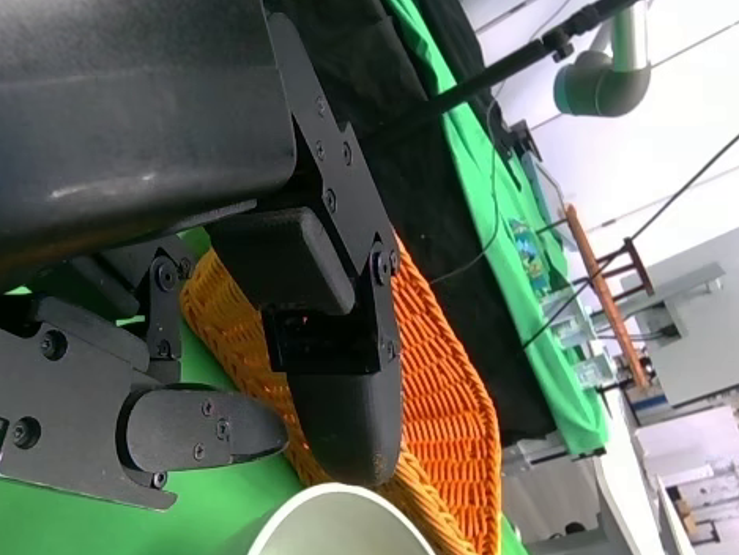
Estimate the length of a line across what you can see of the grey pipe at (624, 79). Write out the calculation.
Real size ≈ 14.9 cm
Opposite edges: (595, 47), (642, 98)
Apparent size = √((642 − 595)² + (98 − 47)²) = 69 px
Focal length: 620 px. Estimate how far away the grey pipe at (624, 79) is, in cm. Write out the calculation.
Depth = focal length × real size / apparent size = 620 × 14.9 / 69 = 133.9 cm
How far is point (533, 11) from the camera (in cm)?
153.7
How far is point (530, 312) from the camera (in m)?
0.957
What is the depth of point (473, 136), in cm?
91.9
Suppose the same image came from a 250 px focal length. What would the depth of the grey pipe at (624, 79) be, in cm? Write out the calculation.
Depth = focal length × real size / apparent size = 250 × 14.9 / 69 = 54.0 cm
